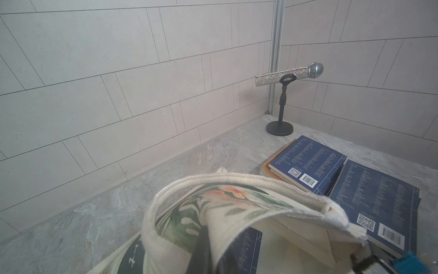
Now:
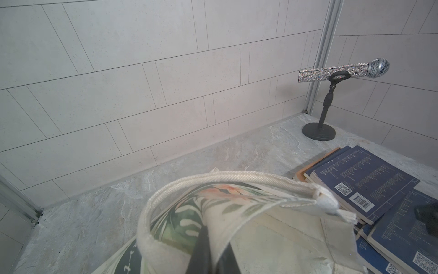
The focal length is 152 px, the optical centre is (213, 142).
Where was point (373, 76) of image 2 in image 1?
[313, 77]
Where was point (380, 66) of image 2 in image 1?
[316, 68]
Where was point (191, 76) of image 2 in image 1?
[155, 85]
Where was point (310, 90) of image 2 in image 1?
[269, 93]
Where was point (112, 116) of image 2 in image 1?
[70, 133]
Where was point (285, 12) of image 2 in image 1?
[238, 26]
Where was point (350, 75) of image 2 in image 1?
[296, 77]
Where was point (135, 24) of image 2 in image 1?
[90, 36]
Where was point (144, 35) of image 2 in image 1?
[101, 48]
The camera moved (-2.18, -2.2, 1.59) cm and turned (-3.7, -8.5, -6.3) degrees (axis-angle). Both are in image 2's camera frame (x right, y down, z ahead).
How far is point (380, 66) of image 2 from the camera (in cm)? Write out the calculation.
Match in image 1: (316, 68)
Lens distortion: small
With the camera's turn undone = (316, 68) rotated by (3.7, 8.5, 6.3) degrees = (367, 60)
Shift in x = 367 - 380 = -13 px
Pixels from centre = 367 - 213 = 154 px
Depth = (focal length × move right - pixels from centre × move ahead) / shift = (152 × (-2.18) - 154 × 1.59) / (-13) = (-331.36 - 244.86) / (-13) = -576.22 / (-13) = 44.3 cm
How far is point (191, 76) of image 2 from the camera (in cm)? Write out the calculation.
Match in image 1: (155, 85)
Lens distortion: small
With the camera's turn undone = (155, 85) rotated by (3.7, 8.5, 6.3) degrees = (185, 71)
Shift in x = 185 - 191 = -6 px, too small to triangulate
Depth by eye ≈ 50.1 cm
